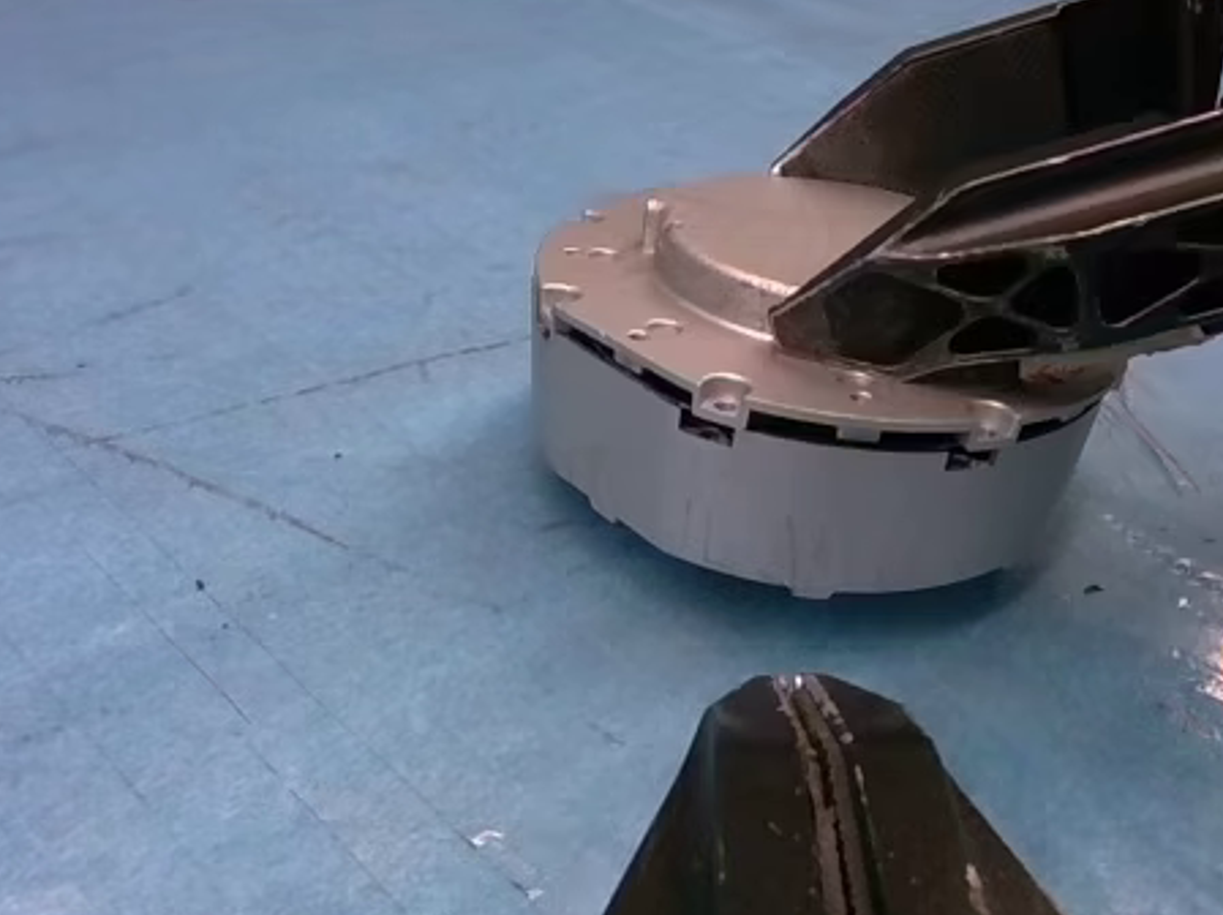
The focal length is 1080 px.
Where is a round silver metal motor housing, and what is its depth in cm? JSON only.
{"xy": [772, 467], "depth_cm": 14.6}
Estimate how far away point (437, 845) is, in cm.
13.4
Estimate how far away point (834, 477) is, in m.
0.145
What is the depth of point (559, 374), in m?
0.162
